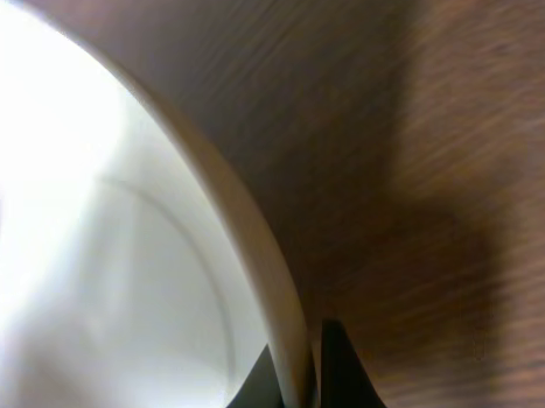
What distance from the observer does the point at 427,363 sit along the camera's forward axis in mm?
108

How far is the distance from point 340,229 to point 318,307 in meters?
0.030

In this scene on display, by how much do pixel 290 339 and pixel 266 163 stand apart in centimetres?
8.1

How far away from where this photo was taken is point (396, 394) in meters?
0.115

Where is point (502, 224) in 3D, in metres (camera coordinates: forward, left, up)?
(0.094, -0.060, -0.005)

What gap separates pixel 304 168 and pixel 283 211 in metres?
0.019

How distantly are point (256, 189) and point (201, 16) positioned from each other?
8.3cm

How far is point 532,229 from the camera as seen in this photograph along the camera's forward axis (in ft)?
0.295

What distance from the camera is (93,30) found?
0.234m

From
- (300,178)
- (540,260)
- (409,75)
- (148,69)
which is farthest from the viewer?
(148,69)

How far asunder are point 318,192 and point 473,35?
0.066 metres

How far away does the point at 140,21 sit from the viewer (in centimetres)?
20.1

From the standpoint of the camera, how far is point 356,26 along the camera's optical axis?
12.0 centimetres

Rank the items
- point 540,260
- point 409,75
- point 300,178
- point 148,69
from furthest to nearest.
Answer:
point 148,69
point 300,178
point 409,75
point 540,260

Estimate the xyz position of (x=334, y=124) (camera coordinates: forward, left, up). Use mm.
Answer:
(127, -21, 27)

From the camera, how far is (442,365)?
0.105m

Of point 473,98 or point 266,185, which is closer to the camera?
point 473,98

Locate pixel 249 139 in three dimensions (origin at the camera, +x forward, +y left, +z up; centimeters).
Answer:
(15.3, 0.9, 2.6)

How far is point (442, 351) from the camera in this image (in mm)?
106

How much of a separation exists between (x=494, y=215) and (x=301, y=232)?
64 mm

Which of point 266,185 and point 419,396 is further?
point 266,185

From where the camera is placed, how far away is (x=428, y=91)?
0.106m
